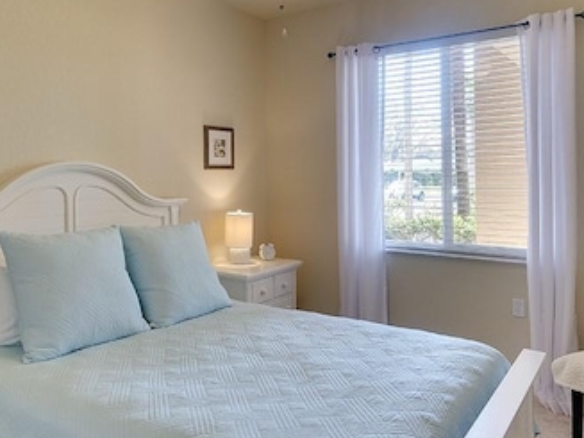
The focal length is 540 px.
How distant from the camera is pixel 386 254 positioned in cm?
380

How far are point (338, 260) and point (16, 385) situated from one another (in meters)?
2.59

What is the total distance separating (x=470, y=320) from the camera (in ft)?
11.7

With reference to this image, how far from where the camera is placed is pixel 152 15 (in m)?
3.24

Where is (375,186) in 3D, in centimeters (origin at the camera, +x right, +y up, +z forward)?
(57, 23, 373)

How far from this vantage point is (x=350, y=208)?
3.81 metres

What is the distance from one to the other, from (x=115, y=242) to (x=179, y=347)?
62 centimetres

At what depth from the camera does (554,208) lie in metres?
3.12

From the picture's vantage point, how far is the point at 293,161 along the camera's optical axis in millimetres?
4182

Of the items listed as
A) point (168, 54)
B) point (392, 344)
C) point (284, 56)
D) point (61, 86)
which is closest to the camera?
point (392, 344)

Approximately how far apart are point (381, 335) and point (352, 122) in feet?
5.88

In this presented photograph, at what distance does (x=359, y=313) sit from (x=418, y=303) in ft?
1.33

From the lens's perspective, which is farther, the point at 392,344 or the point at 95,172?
the point at 95,172

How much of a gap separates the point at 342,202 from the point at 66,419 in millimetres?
2550

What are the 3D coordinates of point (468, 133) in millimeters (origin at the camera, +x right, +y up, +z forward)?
(1117, 556, 3461)

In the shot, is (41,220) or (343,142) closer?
(41,220)

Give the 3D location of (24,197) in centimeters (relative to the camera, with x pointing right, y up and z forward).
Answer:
(-131, 11, 253)

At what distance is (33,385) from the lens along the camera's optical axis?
1.78 m

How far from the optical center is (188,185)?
359 cm

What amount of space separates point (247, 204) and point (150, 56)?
4.53 ft

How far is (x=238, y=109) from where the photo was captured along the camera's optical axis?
3.99m

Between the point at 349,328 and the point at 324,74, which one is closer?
the point at 349,328

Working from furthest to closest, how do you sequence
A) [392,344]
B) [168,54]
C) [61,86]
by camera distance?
[168,54] > [61,86] > [392,344]
